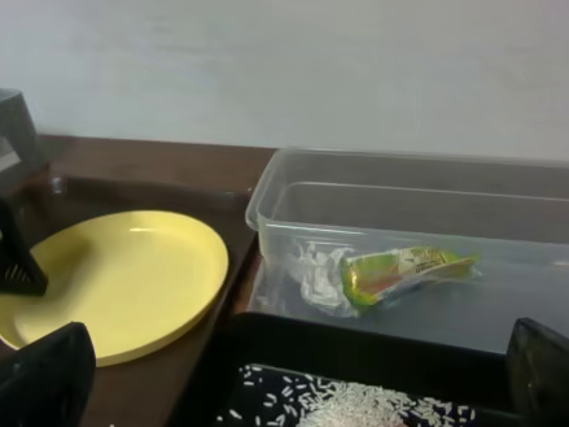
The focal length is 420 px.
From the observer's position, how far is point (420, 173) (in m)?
0.356

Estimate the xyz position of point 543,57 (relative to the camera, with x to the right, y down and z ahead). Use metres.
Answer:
(0.310, -0.186, 0.490)

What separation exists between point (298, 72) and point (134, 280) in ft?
1.132

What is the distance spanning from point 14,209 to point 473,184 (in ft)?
1.570

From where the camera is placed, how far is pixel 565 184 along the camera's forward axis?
33.9 cm

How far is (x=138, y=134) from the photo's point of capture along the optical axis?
65.1 centimetres

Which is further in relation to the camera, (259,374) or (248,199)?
(248,199)

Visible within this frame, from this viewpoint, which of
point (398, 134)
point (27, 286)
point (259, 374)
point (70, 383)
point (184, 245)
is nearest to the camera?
point (70, 383)

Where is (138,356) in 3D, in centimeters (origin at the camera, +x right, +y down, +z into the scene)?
(-10.2, 9.9, 29.5)

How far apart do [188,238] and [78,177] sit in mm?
235

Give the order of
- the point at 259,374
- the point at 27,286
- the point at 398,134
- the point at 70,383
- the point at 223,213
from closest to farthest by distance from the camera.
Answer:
the point at 70,383, the point at 259,374, the point at 27,286, the point at 223,213, the point at 398,134

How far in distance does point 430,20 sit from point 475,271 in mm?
321

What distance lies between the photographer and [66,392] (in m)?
0.090

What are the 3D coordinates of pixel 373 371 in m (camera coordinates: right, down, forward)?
(0.057, 0.101, 0.269)

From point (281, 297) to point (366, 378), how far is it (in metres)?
0.090

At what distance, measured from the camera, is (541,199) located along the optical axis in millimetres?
347

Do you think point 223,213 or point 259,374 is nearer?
point 259,374

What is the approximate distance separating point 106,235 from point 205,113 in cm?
26.7

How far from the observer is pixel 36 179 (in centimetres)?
54.6

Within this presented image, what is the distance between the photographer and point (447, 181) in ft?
1.166

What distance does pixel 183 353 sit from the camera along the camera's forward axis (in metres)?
0.299

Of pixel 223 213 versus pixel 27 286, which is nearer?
pixel 27 286

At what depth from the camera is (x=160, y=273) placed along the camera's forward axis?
1.223ft
